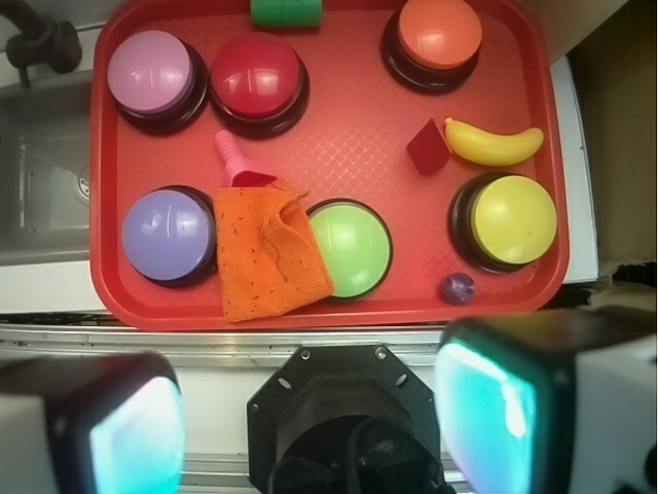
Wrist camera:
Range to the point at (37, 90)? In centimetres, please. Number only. 31.3
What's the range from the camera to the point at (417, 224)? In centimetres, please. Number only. 30.7
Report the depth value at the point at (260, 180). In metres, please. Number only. 0.291
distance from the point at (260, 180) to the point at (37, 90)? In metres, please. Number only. 0.256
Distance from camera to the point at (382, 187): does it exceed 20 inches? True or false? false
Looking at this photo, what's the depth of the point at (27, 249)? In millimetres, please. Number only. 307
